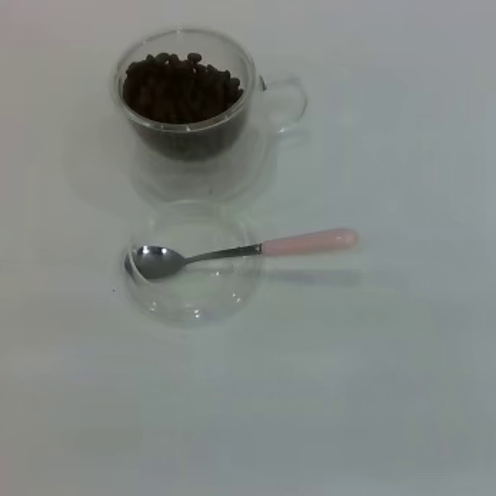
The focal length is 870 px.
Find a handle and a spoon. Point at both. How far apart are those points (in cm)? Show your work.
Handle: pixel (338, 239), depth ≈ 56.1 cm
Spoon: pixel (156, 263), depth ≈ 55.2 cm
Difference in the image plane ≈ 11.7 cm
Depth difference = 56.1 - 55.2 = 0.9 cm
Straight-line distance = √(difference in the image plane² + depth difference²) = √(11.7² + 0.9²) = 11.7 cm
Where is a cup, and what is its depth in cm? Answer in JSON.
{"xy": [200, 142], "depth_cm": 53.2}
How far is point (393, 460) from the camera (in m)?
0.495
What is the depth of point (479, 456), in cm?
49.8
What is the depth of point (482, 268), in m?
0.558
